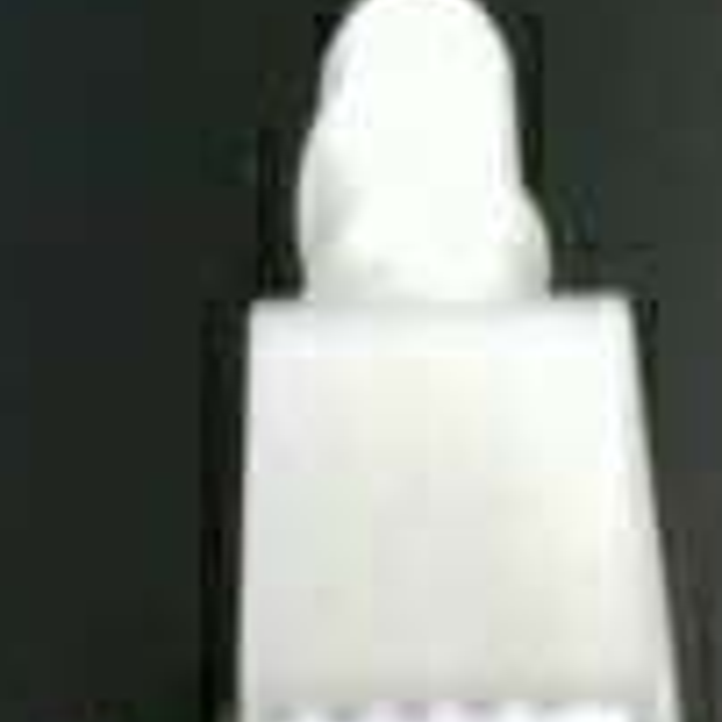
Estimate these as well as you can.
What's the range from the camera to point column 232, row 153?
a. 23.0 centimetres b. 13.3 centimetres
b.

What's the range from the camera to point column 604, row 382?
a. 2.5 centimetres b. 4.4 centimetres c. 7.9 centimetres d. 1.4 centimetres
c.

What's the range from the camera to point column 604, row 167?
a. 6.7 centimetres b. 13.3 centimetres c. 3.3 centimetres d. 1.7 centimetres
b.

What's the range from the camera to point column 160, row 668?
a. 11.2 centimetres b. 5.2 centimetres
a.

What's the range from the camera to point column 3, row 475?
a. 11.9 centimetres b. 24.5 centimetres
a.

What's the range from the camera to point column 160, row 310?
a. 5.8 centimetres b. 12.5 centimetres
b.

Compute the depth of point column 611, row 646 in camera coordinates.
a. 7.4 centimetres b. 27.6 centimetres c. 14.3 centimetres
a.

